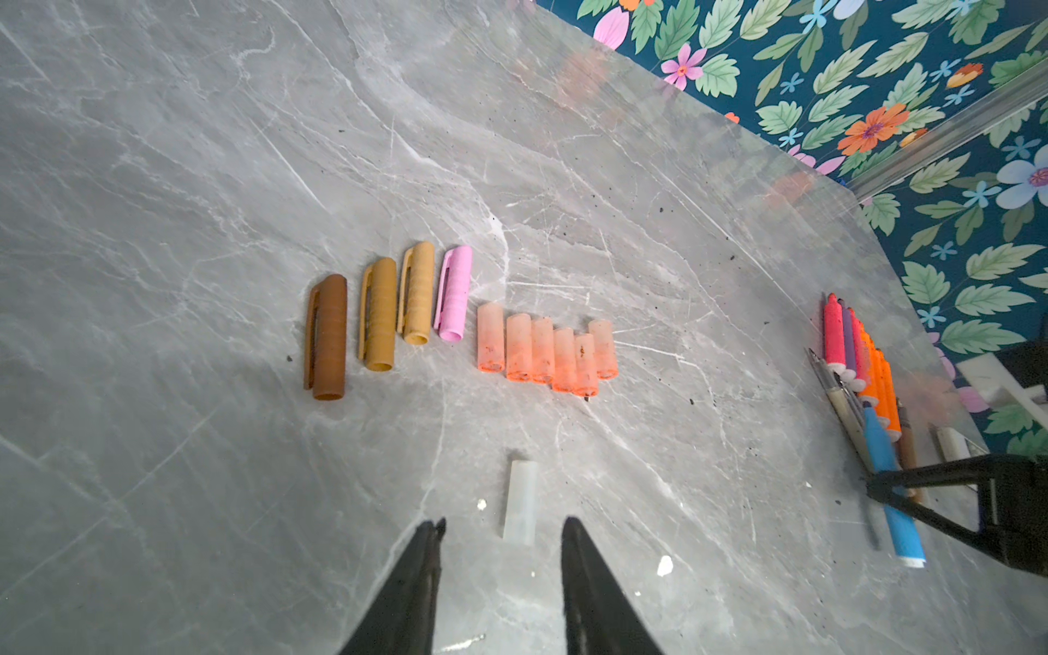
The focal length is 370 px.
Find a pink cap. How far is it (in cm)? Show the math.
Location: (453, 292)
Opposite edges: (447, 340), (458, 247)
Size in pixels = sqrt((458 - 447)^2 + (340 - 247)^2) = 94 px
Real size ≈ 5.6 cm
Distance from the camera = focal length * real size / size in pixels = 370 * 5.6 / 94 = 22.0 cm
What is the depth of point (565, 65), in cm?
39.1
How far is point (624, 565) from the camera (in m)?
0.20
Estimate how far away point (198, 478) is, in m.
0.14
